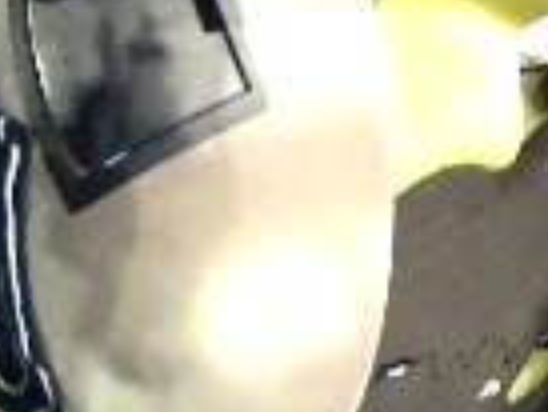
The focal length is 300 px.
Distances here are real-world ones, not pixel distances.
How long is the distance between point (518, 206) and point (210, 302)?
172.9 cm

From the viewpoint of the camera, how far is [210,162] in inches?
7.10

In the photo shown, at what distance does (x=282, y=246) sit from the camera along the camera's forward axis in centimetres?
20.3

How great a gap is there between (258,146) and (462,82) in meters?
0.592

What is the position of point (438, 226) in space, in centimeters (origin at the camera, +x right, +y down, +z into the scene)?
(66.7, 11.5, 116.5)

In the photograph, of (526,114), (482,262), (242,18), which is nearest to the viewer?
(242,18)

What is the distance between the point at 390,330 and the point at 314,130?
4.146 ft

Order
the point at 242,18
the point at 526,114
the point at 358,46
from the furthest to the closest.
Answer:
the point at 526,114 → the point at 358,46 → the point at 242,18

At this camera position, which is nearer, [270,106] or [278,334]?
[270,106]

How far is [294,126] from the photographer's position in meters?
0.186

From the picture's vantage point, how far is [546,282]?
1581 mm

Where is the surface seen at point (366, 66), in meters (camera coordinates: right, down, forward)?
(0.058, -0.095, 0.186)

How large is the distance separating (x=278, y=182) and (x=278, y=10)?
10.5 cm

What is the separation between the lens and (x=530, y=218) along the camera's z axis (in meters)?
1.359

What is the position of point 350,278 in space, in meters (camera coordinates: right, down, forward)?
(0.051, 0.054, 0.222)

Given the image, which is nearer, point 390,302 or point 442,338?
point 390,302

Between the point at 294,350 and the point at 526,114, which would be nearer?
the point at 294,350

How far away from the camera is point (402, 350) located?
1.281 meters

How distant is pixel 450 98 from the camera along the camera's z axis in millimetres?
538

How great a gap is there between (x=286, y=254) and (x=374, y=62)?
0.469 ft

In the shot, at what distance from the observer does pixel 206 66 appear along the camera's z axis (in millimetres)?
165

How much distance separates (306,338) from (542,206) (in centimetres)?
195.9

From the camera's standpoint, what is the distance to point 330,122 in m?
0.190
